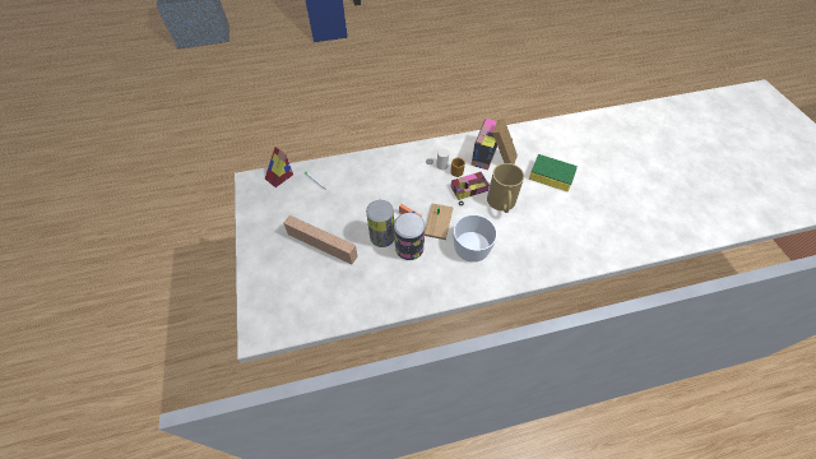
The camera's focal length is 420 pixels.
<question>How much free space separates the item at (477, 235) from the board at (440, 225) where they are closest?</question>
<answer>2.2 centimetres</answer>
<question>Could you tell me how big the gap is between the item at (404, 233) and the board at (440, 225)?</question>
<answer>1.7 centimetres</answer>
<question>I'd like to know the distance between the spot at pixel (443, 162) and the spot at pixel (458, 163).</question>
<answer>4.8 centimetres</answer>
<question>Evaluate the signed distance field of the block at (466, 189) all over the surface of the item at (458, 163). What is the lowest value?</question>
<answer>2.4 centimetres</answer>
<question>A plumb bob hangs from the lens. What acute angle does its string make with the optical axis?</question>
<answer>34 deg</answer>
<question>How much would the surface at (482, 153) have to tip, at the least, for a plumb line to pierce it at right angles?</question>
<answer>90 deg</answer>
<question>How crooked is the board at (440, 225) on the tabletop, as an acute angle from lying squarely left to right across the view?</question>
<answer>76 deg</answer>
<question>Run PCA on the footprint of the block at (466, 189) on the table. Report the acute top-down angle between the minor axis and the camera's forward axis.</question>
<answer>21 deg</answer>
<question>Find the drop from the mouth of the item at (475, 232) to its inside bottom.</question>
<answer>6.6 centimetres</answer>
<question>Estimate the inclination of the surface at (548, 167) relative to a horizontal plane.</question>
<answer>0 deg</answer>
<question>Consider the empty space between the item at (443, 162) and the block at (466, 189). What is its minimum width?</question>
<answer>6.5 centimetres</answer>
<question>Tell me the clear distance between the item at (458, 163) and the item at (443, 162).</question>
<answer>1.3 centimetres</answer>
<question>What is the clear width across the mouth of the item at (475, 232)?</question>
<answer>10.1 centimetres</answer>
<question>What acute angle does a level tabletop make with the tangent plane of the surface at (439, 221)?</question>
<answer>0 deg</answer>
